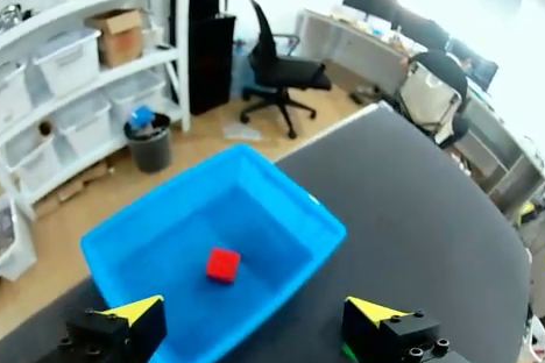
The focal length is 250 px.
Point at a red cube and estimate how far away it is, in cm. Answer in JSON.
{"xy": [224, 262], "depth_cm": 25.3}
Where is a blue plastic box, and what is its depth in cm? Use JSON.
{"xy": [234, 204], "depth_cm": 33.2}
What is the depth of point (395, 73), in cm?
209.5
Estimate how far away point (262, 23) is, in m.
1.026
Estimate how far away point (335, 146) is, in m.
0.445
